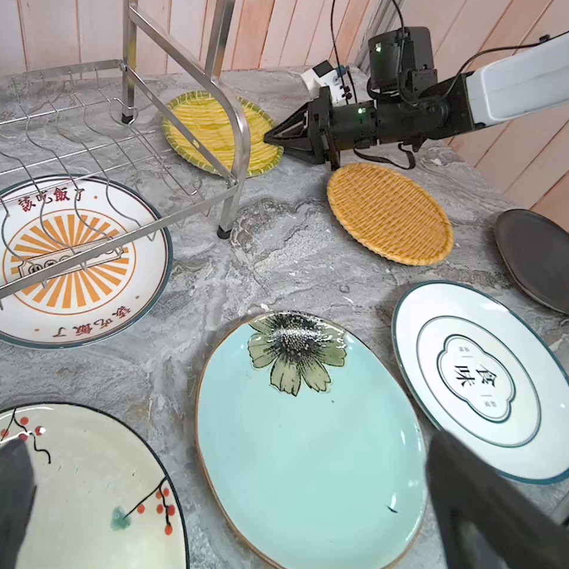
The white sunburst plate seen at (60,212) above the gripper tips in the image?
yes
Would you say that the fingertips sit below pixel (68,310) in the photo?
yes
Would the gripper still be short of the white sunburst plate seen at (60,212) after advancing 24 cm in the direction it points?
yes
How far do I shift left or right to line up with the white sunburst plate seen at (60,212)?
left: 7.3 in
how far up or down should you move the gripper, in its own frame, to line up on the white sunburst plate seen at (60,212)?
down: 3.8 in
